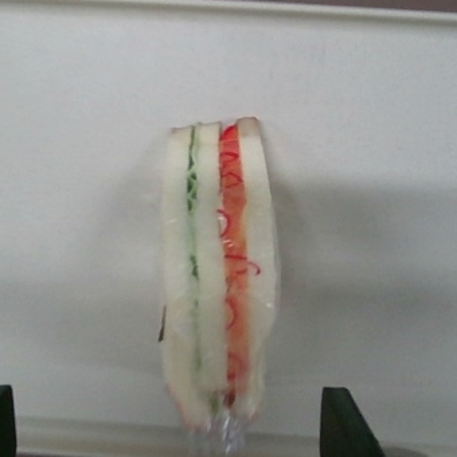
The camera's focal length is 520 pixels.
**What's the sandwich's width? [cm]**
4.9

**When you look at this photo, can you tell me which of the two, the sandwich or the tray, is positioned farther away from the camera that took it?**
tray

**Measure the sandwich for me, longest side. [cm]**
14.9

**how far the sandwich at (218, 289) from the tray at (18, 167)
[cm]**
14.1

